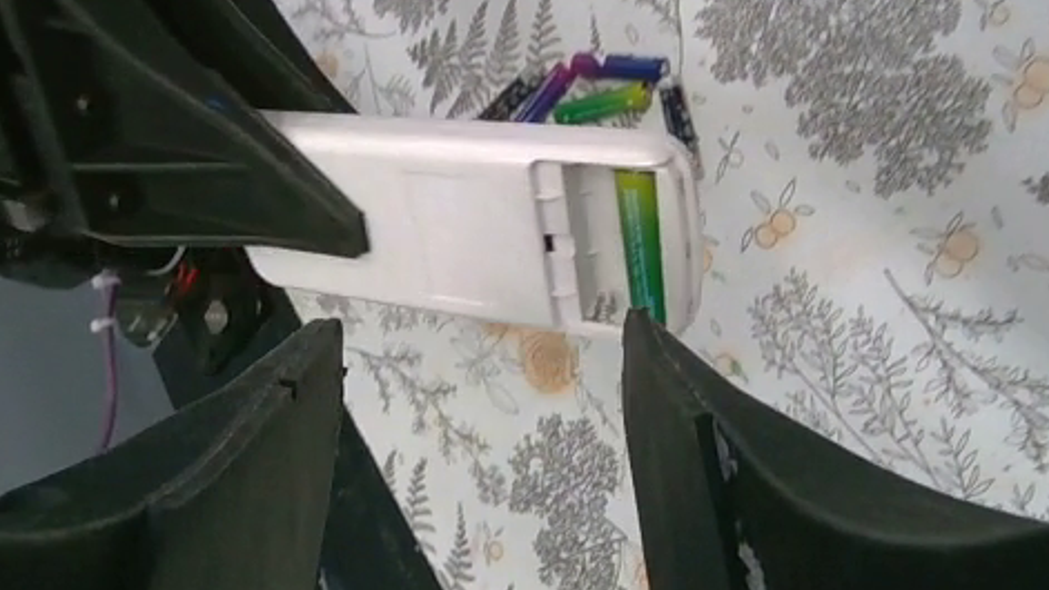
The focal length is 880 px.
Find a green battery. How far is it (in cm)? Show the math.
Location: (631, 99)
Edges: (556, 117), (651, 94)
Span in pixels = sqrt((651 - 556)^2 + (117 - 94)^2) = 98 px
Actual span: about 4.3 cm
Depth = focal length * actual span / span in pixels = 880 * 4.3 / 98 = 38.6 cm
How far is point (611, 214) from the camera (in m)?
0.196
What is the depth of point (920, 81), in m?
0.300
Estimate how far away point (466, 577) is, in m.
0.401
